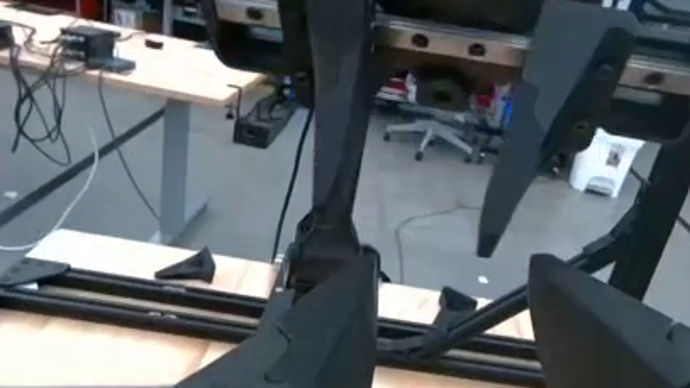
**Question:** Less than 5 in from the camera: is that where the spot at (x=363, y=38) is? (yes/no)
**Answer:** No

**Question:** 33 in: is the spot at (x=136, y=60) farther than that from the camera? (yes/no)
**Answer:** Yes

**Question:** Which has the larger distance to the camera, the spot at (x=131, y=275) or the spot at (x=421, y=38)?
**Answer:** The spot at (x=131, y=275)

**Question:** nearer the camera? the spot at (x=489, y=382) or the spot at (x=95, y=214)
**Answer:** The spot at (x=489, y=382)

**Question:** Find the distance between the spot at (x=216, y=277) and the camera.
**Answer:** 31.7 in

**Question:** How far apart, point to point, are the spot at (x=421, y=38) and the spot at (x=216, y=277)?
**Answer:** 26.3 in

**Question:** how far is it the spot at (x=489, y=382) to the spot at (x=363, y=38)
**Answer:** 24.4 in

